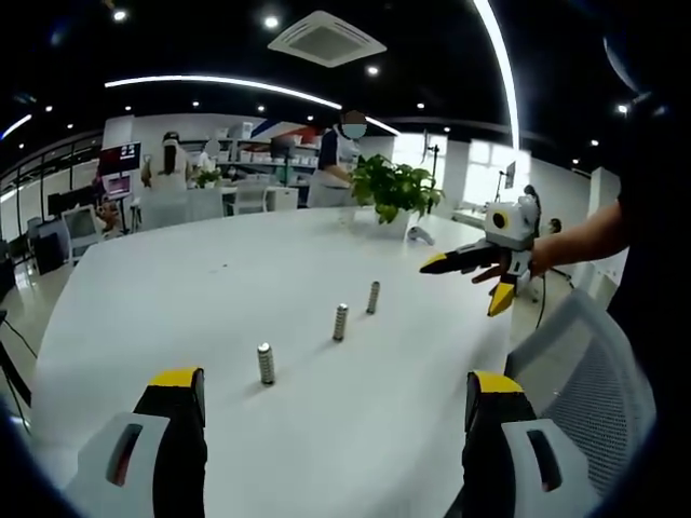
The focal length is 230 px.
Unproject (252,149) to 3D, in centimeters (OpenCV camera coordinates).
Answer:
(-196.7, -255.8, 424.9)

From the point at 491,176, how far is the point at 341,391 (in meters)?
5.556

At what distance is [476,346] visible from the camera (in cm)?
30.4

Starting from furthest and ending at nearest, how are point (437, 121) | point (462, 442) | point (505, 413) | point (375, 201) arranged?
point (437, 121) > point (375, 201) > point (462, 442) > point (505, 413)

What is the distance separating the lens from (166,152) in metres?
1.433

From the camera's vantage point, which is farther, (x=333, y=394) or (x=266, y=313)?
(x=266, y=313)

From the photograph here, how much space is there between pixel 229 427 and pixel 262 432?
34 mm

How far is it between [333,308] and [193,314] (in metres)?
0.240

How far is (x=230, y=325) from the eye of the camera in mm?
305

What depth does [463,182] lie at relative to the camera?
179.28 inches

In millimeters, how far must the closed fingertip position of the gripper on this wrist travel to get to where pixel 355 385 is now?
143

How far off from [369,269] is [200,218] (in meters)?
0.943

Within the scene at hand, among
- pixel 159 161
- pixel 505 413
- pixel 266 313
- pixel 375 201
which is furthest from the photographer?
pixel 159 161

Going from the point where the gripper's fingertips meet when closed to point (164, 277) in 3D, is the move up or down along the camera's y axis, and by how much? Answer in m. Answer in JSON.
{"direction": "up", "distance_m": 0.032}

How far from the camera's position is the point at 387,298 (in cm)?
43.8

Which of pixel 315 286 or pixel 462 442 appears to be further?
pixel 315 286

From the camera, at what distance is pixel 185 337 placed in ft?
0.849

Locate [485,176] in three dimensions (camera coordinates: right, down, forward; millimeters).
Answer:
(3268, -2050, 4161)

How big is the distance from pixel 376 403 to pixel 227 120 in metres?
5.441

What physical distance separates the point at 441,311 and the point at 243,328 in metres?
0.350

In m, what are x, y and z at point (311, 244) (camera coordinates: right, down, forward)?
(-0.096, -0.069, 0.710)

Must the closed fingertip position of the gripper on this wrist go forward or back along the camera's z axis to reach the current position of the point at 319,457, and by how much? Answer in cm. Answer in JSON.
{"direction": "forward", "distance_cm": 3.3}

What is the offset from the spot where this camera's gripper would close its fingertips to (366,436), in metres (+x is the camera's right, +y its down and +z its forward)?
(0.020, 0.104, 0.057)

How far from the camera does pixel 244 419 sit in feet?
0.564

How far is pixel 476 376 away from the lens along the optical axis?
89 millimetres

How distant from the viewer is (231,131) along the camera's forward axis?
3895 millimetres

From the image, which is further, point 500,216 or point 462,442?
point 500,216
